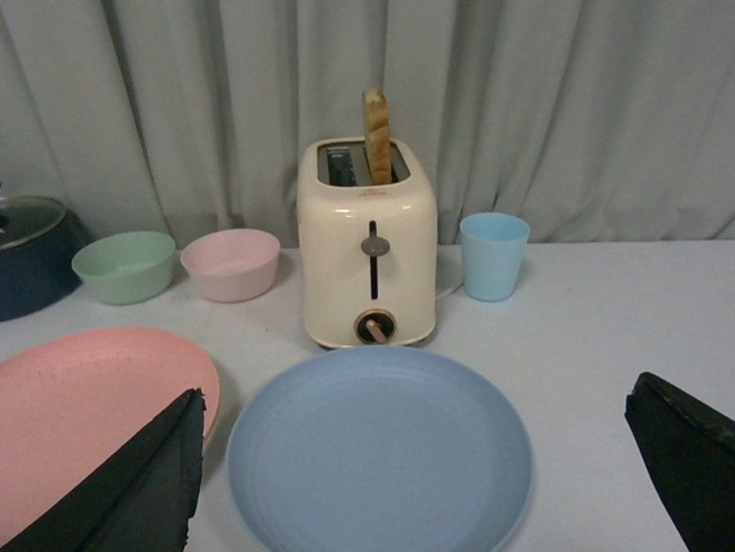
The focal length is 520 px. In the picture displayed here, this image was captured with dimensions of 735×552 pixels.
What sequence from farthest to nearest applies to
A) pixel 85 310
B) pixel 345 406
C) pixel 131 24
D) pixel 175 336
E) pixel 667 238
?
pixel 667 238, pixel 85 310, pixel 131 24, pixel 175 336, pixel 345 406

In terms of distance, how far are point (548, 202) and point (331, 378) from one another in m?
0.384

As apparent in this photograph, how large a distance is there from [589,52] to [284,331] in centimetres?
45.0

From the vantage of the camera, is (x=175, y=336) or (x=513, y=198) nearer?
(x=175, y=336)

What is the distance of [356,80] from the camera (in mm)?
576

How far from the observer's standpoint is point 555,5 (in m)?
0.537

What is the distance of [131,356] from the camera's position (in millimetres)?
494

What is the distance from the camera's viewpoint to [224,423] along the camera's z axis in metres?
0.438

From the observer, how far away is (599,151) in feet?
2.102

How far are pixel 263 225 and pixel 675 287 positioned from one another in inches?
19.80

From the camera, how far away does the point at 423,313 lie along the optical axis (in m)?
0.499

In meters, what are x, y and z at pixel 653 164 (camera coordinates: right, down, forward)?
(0.349, -0.137, 0.642)

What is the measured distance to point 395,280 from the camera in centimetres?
46.8

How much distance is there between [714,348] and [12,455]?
640 millimetres

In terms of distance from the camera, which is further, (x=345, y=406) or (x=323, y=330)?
(x=323, y=330)

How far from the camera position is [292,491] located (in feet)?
1.223

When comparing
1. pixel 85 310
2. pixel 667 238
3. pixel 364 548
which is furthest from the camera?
pixel 667 238

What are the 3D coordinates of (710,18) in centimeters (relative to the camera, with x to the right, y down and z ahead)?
(35.9, -27.0, 55.2)

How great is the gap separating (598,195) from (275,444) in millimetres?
502

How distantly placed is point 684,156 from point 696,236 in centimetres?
13.3

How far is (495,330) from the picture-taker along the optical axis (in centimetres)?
54.7

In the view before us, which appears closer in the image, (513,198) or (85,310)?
(85,310)

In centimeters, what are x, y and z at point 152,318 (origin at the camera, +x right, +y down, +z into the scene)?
(-23.9, 4.7, 57.1)
